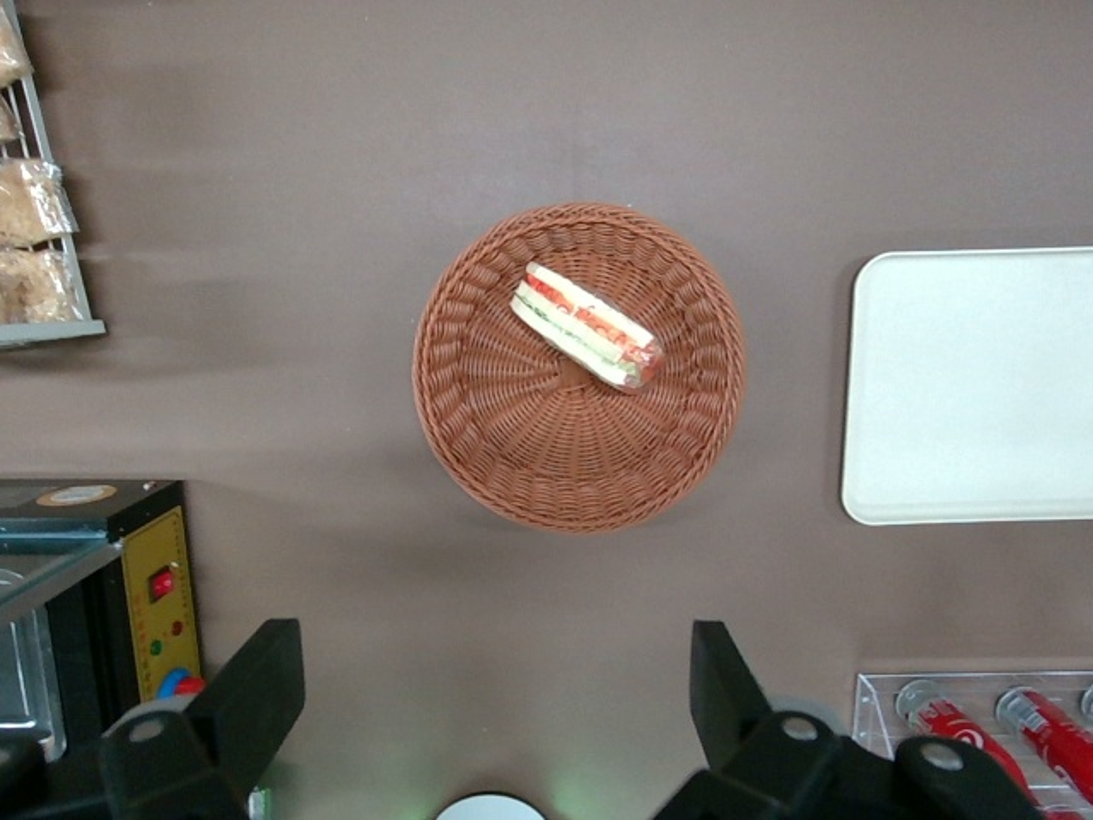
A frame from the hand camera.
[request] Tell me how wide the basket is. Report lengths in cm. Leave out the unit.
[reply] 29.3
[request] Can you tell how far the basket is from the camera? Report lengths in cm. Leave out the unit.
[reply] 64.1
